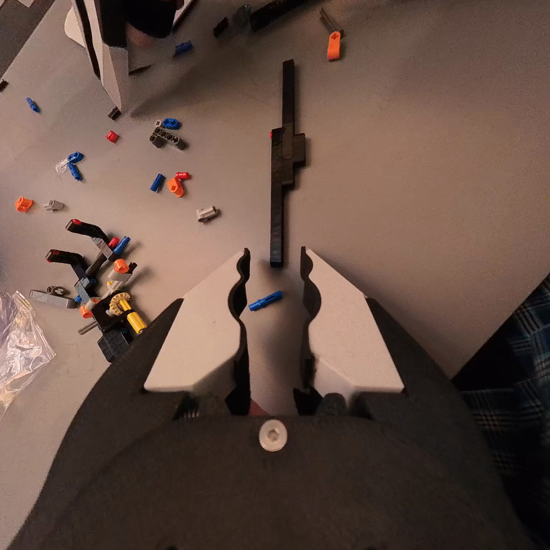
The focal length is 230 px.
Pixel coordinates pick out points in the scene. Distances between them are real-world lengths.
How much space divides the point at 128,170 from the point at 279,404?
0.234 meters

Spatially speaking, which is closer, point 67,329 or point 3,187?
point 67,329

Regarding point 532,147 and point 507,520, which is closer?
point 507,520

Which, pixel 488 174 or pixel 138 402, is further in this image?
pixel 488 174

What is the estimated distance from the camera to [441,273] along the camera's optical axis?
0.431 ft

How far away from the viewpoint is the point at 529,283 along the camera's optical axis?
119 mm

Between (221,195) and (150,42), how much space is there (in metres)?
0.129

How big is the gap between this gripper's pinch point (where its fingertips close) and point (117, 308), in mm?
130

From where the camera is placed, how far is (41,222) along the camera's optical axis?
0.234 metres

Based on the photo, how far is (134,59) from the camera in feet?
0.604

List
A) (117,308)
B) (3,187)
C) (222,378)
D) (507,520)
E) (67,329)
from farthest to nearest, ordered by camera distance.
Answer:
(3,187) → (67,329) → (117,308) → (222,378) → (507,520)

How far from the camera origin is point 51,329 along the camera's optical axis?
20.7 centimetres

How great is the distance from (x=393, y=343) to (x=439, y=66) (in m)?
0.188

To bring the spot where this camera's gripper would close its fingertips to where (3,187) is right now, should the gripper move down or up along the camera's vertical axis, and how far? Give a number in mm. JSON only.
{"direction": "up", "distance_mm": 84}

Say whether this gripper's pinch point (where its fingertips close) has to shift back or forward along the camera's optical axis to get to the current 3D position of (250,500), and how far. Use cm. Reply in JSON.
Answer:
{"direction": "back", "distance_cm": 11.1}

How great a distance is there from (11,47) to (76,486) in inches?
20.95

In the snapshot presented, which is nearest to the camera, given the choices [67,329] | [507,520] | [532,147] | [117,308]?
[507,520]

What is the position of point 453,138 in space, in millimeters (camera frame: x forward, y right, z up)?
(141, 109, 83)

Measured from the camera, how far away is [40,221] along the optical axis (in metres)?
0.235

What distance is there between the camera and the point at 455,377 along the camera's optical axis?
0.139 metres

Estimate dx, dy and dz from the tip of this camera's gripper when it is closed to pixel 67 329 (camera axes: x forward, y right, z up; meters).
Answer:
(0.050, -0.182, -0.063)

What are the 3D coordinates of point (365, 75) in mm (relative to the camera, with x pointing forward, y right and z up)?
(163, 64, 141)

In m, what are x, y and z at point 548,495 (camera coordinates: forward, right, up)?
(0.108, 0.128, -0.103)

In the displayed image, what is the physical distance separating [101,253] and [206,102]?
15.6 centimetres

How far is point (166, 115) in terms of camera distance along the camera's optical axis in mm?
210

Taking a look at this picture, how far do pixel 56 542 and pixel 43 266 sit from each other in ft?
0.884

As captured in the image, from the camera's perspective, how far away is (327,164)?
0.161 meters
